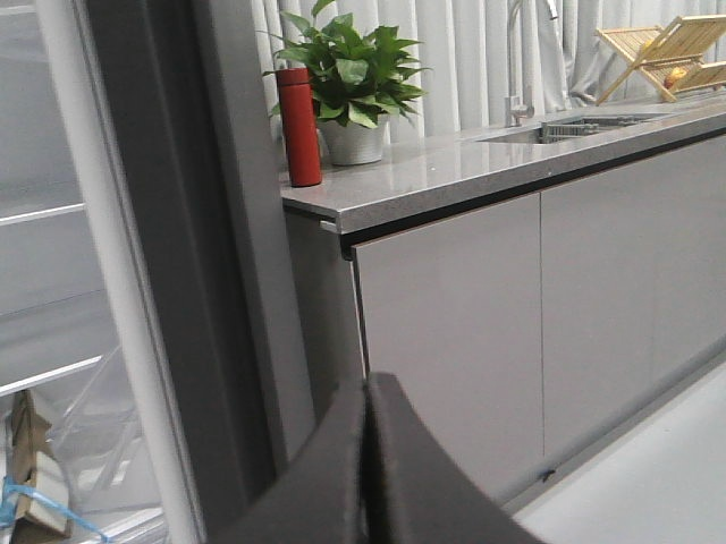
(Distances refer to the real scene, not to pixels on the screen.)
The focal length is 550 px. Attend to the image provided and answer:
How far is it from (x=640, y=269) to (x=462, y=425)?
73.6cm

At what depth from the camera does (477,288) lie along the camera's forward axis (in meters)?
1.163

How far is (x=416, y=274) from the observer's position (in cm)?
105.5

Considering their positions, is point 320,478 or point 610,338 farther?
point 610,338

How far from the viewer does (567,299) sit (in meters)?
1.370

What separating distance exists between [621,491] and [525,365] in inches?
14.25

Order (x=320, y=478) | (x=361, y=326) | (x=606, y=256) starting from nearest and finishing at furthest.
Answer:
(x=320, y=478) < (x=361, y=326) < (x=606, y=256)

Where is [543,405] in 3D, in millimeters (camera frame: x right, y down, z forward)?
(438, 360, 1387)

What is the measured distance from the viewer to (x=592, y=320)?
1.452 metres

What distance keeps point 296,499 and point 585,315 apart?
147.7 centimetres

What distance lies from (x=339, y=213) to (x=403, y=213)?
124 millimetres

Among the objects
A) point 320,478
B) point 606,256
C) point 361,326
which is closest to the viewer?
point 320,478

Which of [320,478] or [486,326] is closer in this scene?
[320,478]

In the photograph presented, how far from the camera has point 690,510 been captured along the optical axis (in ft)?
4.018

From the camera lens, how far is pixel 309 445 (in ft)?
0.281

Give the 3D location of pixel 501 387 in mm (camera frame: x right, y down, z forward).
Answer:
(307, 290, 1272)

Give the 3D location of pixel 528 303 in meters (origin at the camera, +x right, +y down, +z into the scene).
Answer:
(0.370, 0.099, 1.284)

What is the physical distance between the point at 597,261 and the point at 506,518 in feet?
4.807

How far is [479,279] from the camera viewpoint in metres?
1.164

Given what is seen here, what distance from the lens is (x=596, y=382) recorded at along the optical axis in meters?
1.507

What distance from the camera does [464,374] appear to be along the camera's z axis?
118.3cm

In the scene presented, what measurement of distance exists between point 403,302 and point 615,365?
831 millimetres

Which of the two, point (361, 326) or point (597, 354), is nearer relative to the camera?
point (361, 326)
